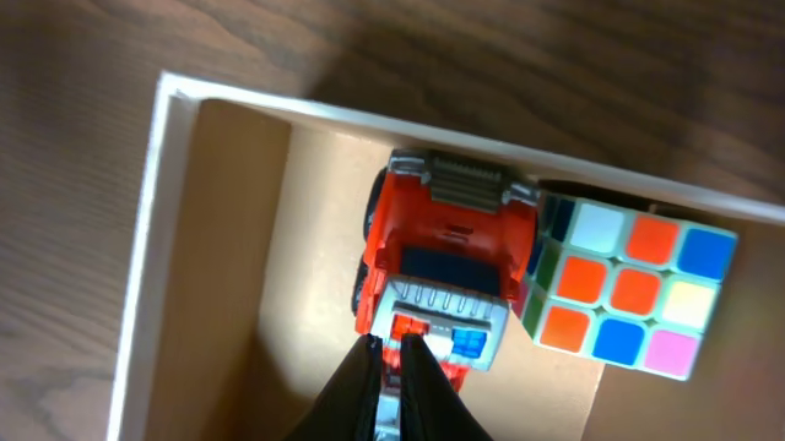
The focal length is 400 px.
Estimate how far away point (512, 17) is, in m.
0.186
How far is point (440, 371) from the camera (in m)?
0.076
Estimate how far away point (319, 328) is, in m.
0.210
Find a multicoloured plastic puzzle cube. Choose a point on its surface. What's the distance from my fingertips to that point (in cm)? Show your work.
Where the fingertips would meet: at (388, 364), depth ≈ 9.5 cm
Multicoloured plastic puzzle cube: at (628, 265), depth ≈ 13.9 cm
Forward = object depth - fingertip depth = 13.9 - 9.5 = 4.4 cm
Right of the fingertips ≈ 8.4 cm
Down from the fingertips ≈ -1.9 cm
Distance = √(forward² + right² + down²) = √(4.4² + 8.4² + (-1.9)²) = 9.7 cm
